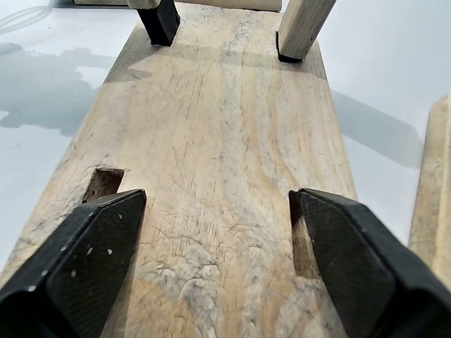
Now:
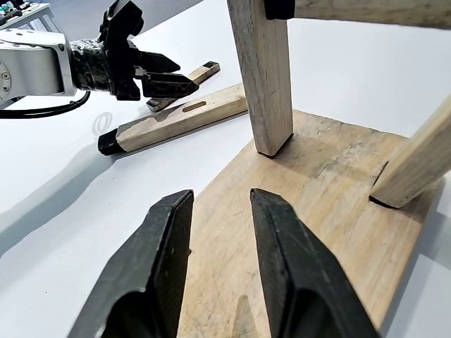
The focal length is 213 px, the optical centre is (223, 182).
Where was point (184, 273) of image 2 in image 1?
on the gripper
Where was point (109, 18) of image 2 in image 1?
out of view
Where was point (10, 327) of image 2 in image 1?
out of view
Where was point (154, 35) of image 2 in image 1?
out of view
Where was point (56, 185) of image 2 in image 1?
out of view
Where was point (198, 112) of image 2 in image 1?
out of view
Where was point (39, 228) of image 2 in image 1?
out of view
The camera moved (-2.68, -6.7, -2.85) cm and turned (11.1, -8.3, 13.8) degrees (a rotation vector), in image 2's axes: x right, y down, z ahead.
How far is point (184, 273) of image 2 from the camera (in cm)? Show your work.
Match in image 1: it moves with the camera, so can't triangulate
Estimated depth ≈ 8.0 cm
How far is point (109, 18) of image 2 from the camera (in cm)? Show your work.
Match in image 1: out of view, so can't triangulate
Estimated depth ≈ 23.0 cm
